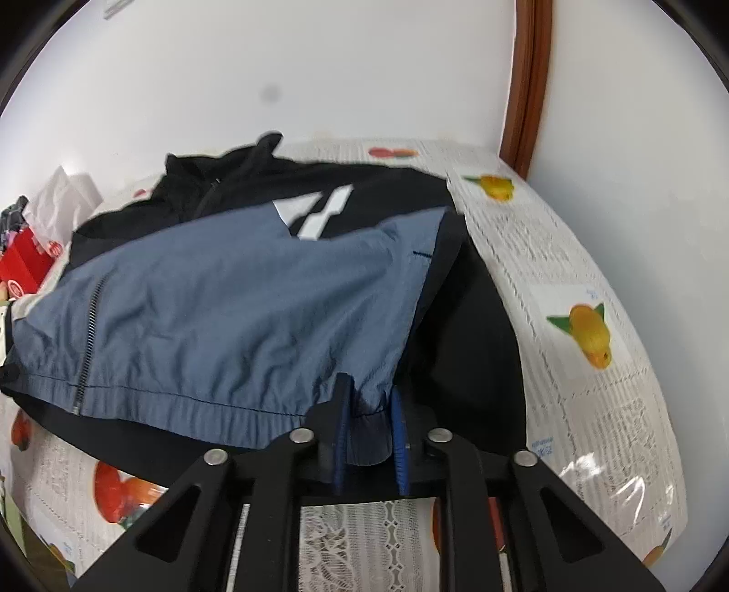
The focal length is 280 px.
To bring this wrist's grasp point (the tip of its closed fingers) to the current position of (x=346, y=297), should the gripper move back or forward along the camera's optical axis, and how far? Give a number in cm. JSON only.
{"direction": "forward", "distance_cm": 2.4}

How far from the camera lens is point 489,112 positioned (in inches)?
16.11

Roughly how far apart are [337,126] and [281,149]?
0.11 meters

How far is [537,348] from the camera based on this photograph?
18.4 cm

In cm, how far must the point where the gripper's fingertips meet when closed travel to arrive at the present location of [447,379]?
3.6

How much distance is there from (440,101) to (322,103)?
211 millimetres

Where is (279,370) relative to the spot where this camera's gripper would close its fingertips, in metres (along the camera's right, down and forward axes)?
(-0.046, -0.006, 0.002)

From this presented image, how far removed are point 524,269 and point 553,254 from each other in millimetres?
61

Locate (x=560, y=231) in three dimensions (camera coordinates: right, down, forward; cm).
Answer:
(23.4, -9.5, 28.4)

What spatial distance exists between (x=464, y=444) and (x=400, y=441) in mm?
19

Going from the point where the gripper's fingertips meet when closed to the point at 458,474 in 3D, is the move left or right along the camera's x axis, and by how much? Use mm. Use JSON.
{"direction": "right", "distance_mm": 20}

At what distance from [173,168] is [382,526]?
480mm

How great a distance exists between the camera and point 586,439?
13.6 centimetres

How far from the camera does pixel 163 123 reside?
1.145ft

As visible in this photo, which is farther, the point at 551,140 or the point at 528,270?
the point at 551,140

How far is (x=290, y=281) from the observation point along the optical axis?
6.42 inches

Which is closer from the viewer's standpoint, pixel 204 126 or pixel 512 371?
pixel 512 371

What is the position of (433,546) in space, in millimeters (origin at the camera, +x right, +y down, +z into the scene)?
(35, 132, 112)

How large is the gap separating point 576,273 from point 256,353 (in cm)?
29.8

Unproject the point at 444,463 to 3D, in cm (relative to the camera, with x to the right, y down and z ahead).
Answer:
(2.0, 4.2, 6.6)

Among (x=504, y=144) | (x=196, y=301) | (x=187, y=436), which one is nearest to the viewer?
(x=187, y=436)

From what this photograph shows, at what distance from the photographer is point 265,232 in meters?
0.23

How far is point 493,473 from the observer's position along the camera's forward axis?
0.198ft

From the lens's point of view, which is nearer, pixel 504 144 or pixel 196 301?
pixel 196 301

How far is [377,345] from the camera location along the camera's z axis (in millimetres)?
128

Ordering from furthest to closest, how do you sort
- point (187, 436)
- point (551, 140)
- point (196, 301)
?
point (551, 140) → point (196, 301) → point (187, 436)

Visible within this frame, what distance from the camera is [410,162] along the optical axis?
1.256ft
